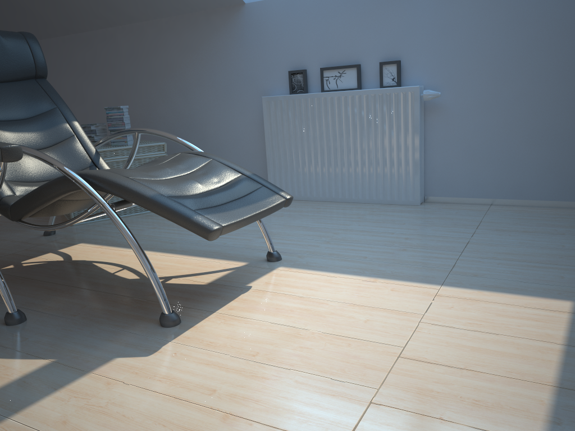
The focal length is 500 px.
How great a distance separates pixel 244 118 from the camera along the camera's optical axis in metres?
4.06

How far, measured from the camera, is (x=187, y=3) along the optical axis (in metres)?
3.95

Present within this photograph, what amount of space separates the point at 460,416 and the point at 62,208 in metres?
1.90

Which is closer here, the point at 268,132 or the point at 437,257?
the point at 437,257

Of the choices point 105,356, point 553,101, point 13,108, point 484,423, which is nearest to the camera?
point 484,423

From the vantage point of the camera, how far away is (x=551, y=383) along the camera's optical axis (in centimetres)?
131

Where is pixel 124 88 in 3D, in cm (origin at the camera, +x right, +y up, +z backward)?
(-151, 118, -461)

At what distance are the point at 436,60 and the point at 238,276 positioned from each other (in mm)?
2022

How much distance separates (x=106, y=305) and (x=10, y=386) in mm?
588

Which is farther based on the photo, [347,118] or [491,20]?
[347,118]

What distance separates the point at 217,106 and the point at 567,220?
8.94ft

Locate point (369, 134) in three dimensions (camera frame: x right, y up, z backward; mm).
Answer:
(571, 563, -3457)

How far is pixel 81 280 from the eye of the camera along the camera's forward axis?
2.35m

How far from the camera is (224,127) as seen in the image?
417 cm

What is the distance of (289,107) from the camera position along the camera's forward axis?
12.2ft

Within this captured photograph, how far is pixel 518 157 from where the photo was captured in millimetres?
3157

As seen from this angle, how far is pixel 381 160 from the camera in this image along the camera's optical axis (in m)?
3.47

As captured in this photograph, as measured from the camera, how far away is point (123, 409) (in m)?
1.32

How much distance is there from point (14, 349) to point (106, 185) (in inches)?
25.5

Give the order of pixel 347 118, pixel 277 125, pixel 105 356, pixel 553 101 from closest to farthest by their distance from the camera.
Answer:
pixel 105 356 < pixel 553 101 < pixel 347 118 < pixel 277 125

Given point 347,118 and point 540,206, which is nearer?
point 540,206

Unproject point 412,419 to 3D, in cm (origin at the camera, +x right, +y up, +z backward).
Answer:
(30, -49, -120)

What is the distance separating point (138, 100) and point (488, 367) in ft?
13.1
